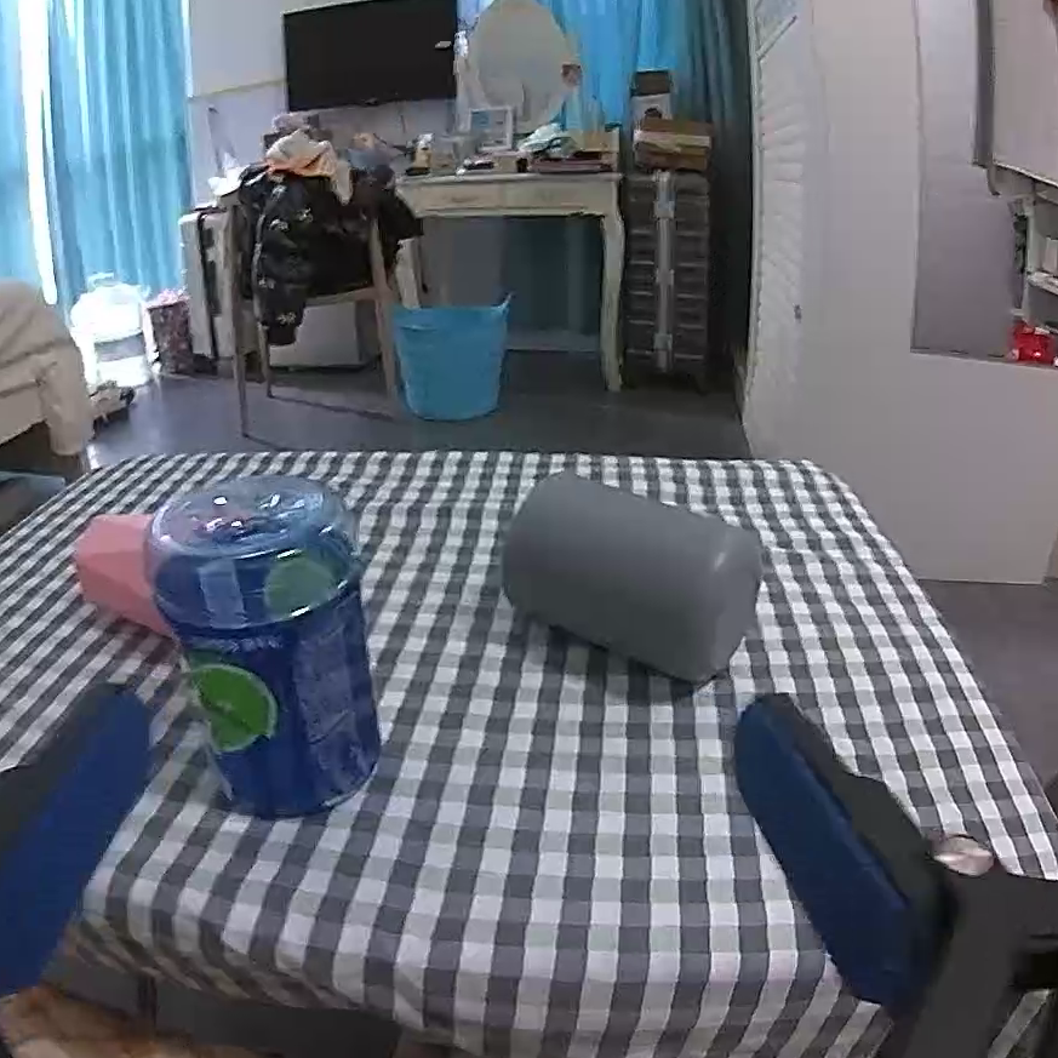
Question: With pixel x growing to the right, is the x of the grey cup-like cylinder at (629,573) minus the x of the blue plastic bottle at (252,562) negative or positive?
Answer: Positive

Question: To give the blue plastic bottle at (252,562) more sideways clearance from the grey cup-like cylinder at (629,573), which way should the blue plastic bottle at (252,562) be slid in the image, right or left?
Answer: Left

